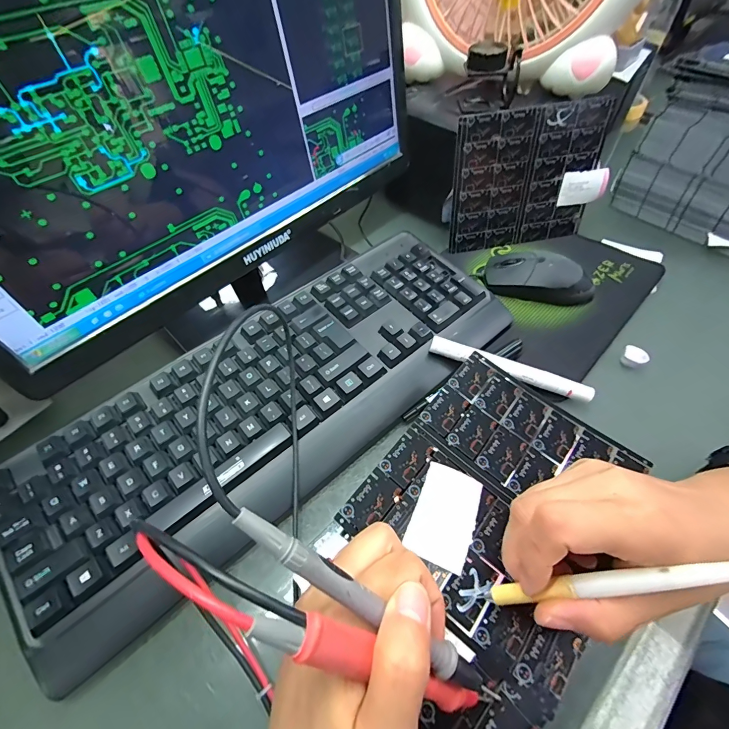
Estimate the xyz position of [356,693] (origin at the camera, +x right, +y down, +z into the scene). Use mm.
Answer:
(-3, 122, 139)

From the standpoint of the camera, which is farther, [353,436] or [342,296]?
[342,296]

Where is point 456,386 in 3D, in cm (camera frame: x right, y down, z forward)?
(7.0, 1.6, 28.2)

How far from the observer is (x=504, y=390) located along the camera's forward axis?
28.6cm

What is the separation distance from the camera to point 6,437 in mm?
310

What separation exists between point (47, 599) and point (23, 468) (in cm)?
9.6

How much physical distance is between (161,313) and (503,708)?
15.58 inches

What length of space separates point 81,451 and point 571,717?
35.7 centimetres

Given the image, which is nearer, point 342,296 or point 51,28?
point 51,28

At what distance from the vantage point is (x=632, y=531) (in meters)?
0.162

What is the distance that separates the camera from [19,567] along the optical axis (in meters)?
0.234

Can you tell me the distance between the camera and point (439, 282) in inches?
15.03

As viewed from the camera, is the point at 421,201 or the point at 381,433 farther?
the point at 421,201

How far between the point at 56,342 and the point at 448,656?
0.315 m

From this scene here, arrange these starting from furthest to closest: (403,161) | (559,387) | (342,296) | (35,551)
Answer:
(403,161) → (342,296) → (559,387) → (35,551)

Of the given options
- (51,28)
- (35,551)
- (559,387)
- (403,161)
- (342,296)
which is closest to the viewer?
(51,28)

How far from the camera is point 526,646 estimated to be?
0.198m

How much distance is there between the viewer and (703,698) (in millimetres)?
317

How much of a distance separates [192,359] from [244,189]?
153 mm

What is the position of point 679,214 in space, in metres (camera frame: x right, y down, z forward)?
(0.395, -0.188, 0.471)

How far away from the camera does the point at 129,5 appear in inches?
8.75

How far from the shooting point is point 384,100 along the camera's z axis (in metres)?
0.392

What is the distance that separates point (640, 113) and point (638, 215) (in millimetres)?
375
